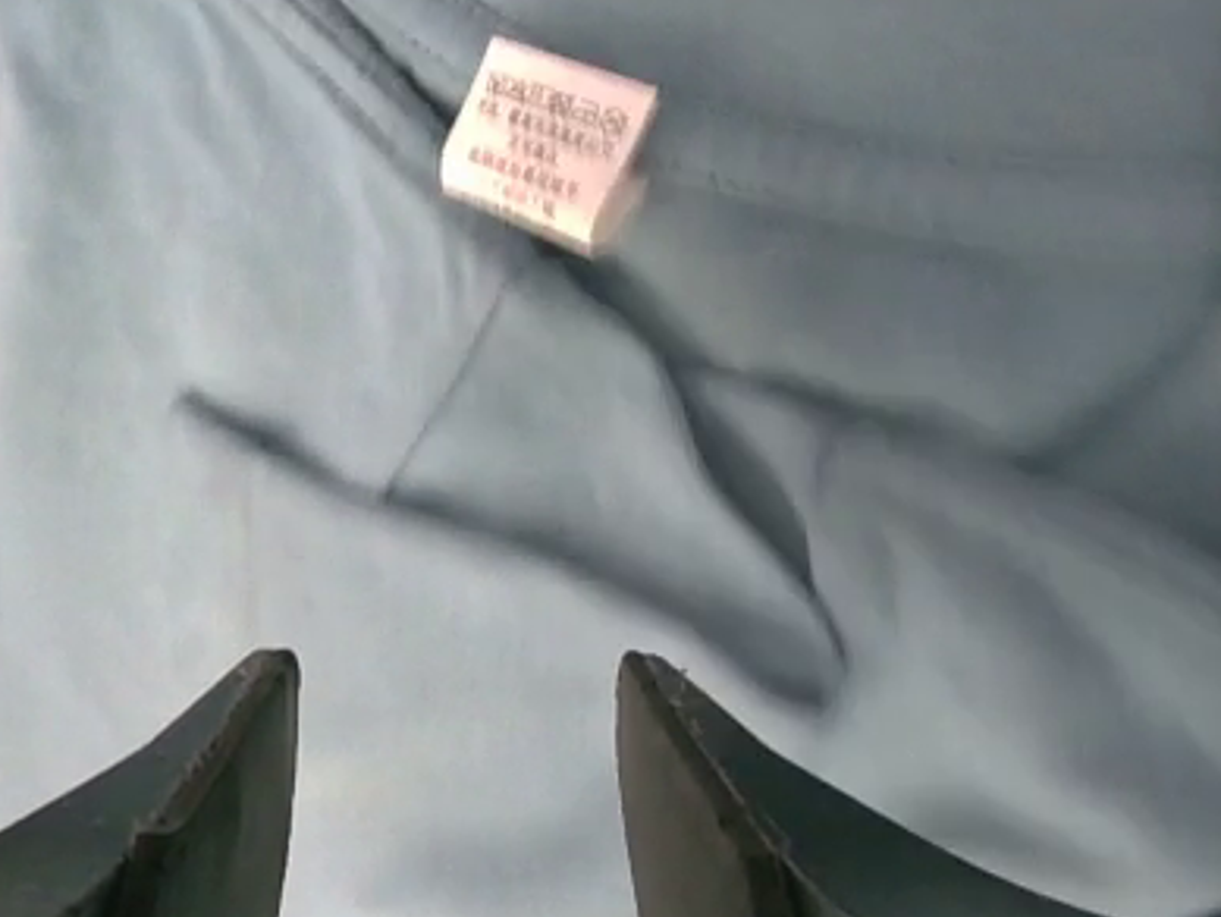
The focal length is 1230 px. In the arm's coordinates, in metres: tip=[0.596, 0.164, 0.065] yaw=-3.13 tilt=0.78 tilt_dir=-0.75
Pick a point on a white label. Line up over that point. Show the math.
White label: pixel (550, 127)
Where the gripper would land: (636, 558)
Gap right in the image ~ -0.006 m
Gap up in the image ~ 0.062 m
Image right, in the arm's axes = (cos(yaw), sin(yaw)) = (cos(-3.13), sin(-3.13)) = (-1.000, -0.012)
Image up, in the arm's axes = (-sin(yaw), cos(yaw)) = (0.012, -1.000)
Move = gap right * image right + gap up * image up = -0.006 * (-1.000, -0.012) + 0.062 * (0.012, -1.000) = (0.007, -0.062) m
New position = tip + move = (0.596, 0.164) + (0.007, -0.062) = (0.603, 0.102) m
Length of the move = sqrt(0.007**2 + (-0.062)**2) = 0.062 m
Lined up to begin with (within 0.02 m)? 0.062 >= 0.02, so no
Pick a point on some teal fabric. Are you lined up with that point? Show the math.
Teal fabric: pixel (996, 397)
Where the gripper would land: (636, 558)
Gap right in the image ~ 0.048 m
Gap up in the image ~ 0.032 m
Image right, in the arm's axes = (cos(yaw), sin(yaw)) = (cos(-3.13), sin(-3.13)) = (-1.000, -0.012)
Image up, in the arm's axes = (-sin(yaw), cos(yaw)) = (0.012, -1.000)
Move = gap right * image right + gap up * image up = 0.048 * (-1.000, -0.012) + 0.032 * (0.012, -1.000) = (-0.048, -0.033) m
New position = tip + move = (0.596, 0.164) + (-0.048, -0.033) = (0.548, 0.131) m
Length of the move = sqrt((-0.048)**2 + (-0.033)**2) = 0.058 m
Lined up (within 0.02 m)? 0.058 >= 0.02, so no
